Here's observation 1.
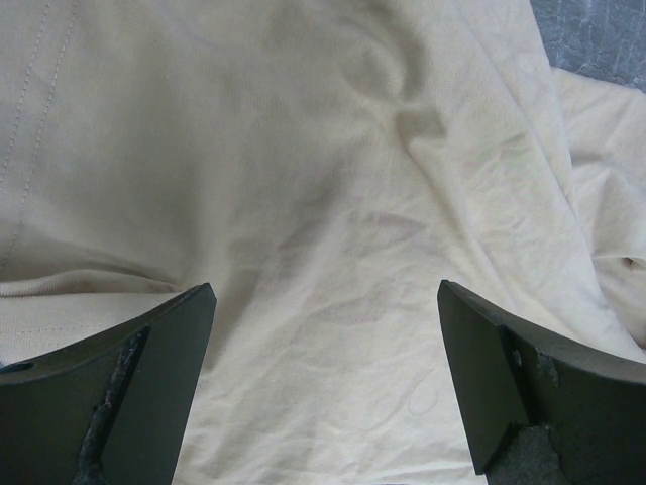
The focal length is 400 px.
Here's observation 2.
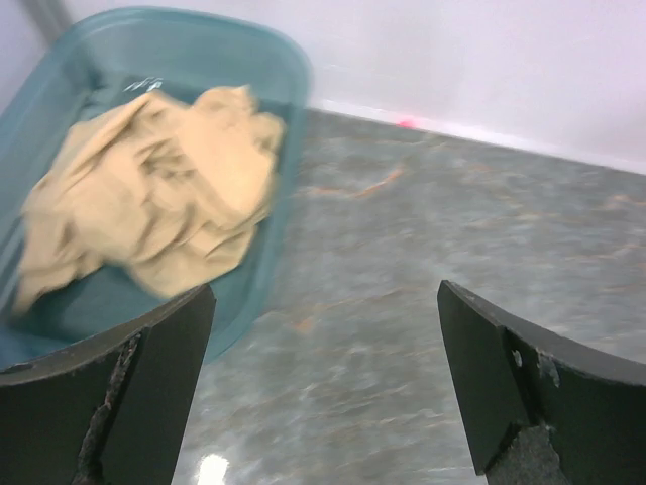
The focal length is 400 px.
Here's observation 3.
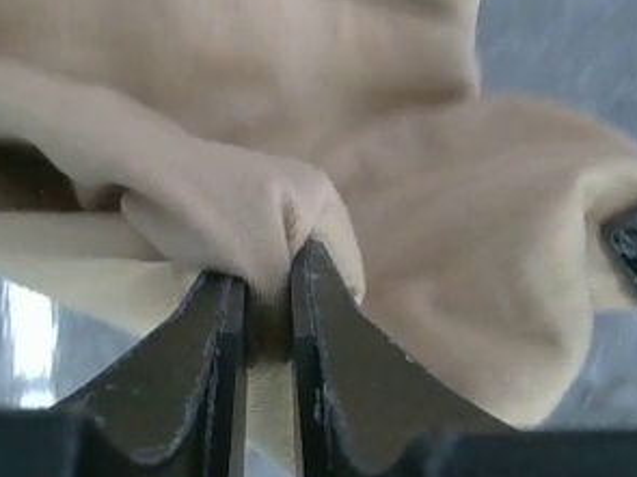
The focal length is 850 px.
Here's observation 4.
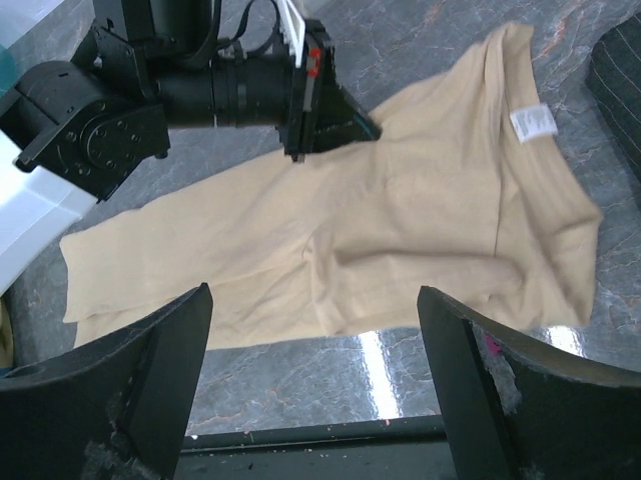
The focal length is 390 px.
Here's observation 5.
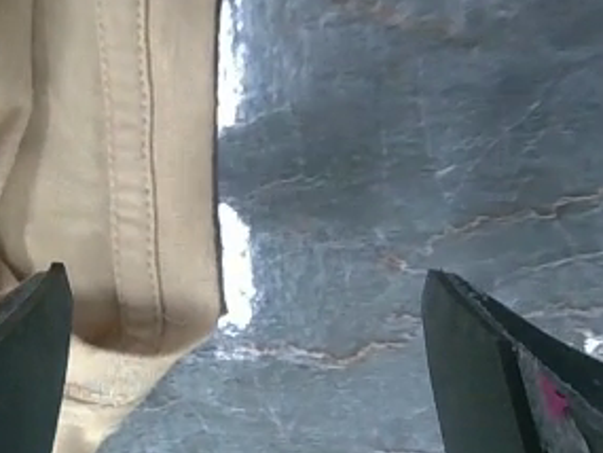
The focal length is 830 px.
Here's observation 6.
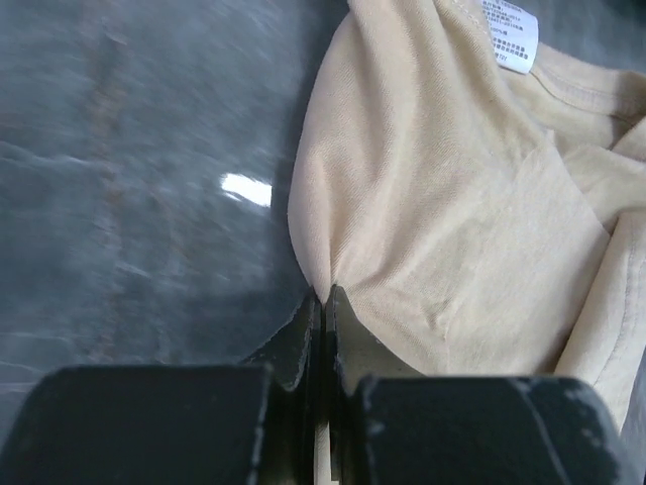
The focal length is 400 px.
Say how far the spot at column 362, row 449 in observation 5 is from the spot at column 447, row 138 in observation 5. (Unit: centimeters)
About 7.7 centimetres.

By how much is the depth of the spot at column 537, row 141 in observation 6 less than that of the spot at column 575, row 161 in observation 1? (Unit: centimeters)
5.7 centimetres.

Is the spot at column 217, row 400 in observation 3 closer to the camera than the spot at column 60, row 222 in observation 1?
Yes.

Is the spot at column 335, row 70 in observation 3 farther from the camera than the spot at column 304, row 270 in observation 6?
Yes.

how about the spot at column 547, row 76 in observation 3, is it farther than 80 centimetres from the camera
No.

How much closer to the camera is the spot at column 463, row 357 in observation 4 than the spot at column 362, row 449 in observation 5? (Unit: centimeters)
9.3 centimetres.

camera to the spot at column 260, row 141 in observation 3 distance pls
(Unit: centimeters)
About 24.8 centimetres.

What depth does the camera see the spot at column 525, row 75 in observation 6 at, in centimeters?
About 17.6 centimetres.

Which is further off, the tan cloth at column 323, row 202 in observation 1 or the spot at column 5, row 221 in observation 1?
The tan cloth at column 323, row 202 in observation 1.

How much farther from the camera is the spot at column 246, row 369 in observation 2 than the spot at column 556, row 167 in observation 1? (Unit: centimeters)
12.6 centimetres.

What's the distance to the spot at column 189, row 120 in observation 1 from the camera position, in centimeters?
About 15.2 centimetres.

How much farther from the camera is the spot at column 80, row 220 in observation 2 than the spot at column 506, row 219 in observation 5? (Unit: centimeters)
15.7 centimetres.

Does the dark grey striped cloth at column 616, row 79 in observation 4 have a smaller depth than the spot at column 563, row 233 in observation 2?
Yes.

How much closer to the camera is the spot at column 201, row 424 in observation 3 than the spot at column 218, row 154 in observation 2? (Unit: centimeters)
27.8 centimetres.

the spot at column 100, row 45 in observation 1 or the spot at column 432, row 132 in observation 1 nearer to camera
The spot at column 100, row 45 in observation 1.

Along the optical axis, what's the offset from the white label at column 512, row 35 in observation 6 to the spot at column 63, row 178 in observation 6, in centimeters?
About -5.0 centimetres.

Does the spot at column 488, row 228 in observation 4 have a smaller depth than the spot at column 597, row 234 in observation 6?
No.

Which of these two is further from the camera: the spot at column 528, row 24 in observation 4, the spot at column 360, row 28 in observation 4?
The spot at column 360, row 28 in observation 4.

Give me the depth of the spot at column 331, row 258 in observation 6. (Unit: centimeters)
About 14.3 centimetres.

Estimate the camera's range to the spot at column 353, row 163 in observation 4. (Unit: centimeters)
About 40.1 centimetres.

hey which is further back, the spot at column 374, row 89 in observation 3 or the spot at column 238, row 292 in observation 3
The spot at column 374, row 89 in observation 3.

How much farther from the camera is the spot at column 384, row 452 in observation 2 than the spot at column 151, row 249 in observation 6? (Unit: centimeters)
19.6 centimetres.

